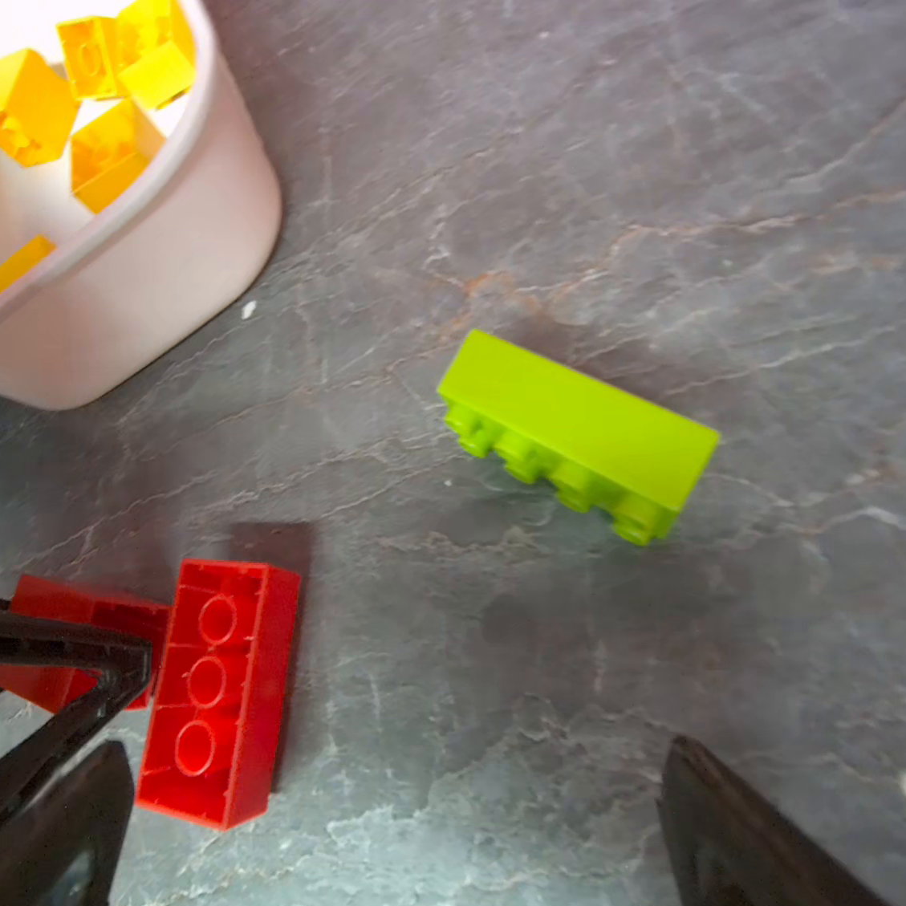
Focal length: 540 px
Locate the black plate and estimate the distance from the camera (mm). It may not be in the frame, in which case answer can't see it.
can't see it

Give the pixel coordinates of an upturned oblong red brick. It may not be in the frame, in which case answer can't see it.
(222, 692)

